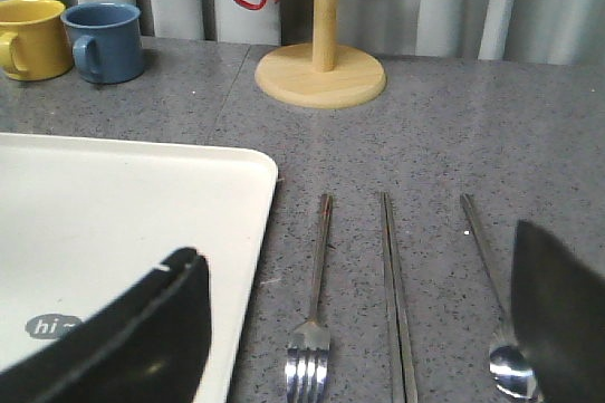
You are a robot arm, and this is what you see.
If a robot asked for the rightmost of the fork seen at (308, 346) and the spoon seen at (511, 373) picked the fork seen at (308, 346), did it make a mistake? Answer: yes
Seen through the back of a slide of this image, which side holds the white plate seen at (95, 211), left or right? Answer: right
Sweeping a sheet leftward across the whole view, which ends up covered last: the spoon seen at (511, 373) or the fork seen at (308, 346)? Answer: the fork
